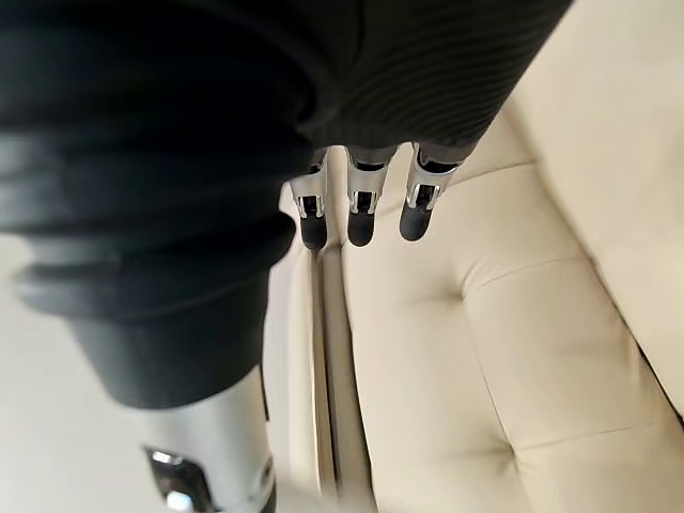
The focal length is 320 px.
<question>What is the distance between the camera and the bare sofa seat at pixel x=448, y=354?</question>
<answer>I'd estimate 464 millimetres.</answer>
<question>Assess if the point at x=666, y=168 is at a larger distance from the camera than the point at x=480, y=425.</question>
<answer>No</answer>
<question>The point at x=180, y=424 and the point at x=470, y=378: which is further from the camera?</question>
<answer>Probably the point at x=470, y=378.</answer>
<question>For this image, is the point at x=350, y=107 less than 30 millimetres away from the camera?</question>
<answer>No</answer>
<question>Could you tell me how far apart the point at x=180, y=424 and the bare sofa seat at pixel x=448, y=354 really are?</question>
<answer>Close to 453 millimetres.</answer>
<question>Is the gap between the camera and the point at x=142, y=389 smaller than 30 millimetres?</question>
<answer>No</answer>
